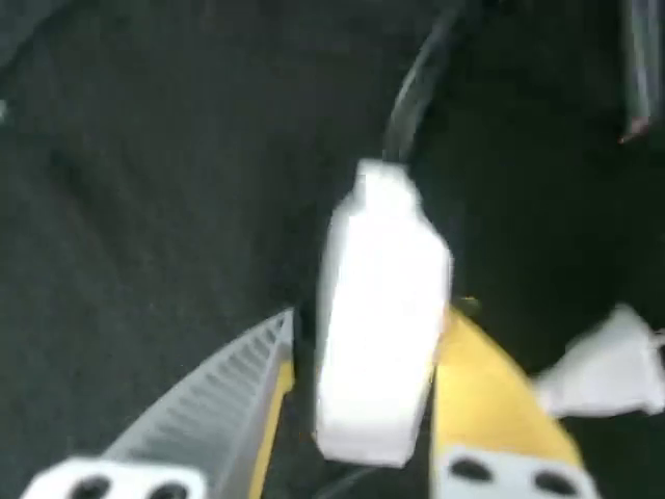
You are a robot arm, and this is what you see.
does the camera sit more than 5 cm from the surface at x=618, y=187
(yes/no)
Yes.
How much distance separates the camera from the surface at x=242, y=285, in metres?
0.119 m.
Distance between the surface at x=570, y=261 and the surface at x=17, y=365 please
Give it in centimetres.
14.6 cm.
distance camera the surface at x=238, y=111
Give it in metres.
0.106 m.
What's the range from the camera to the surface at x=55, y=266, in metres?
0.116 m.
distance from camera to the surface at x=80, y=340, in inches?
4.8 in.
